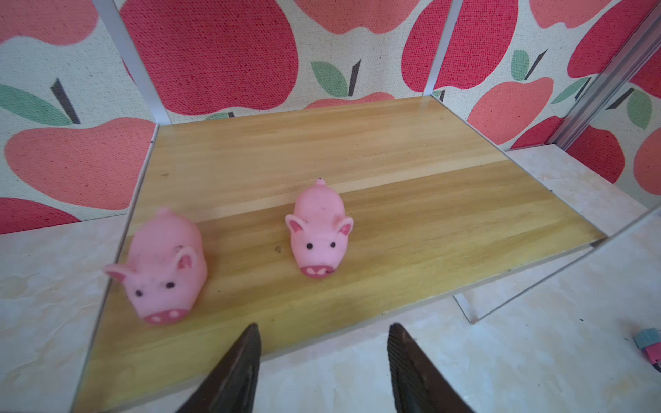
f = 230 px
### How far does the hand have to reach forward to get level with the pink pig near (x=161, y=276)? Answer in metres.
0.012

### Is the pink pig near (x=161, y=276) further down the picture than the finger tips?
no

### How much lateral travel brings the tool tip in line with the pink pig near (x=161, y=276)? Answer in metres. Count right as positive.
-0.066

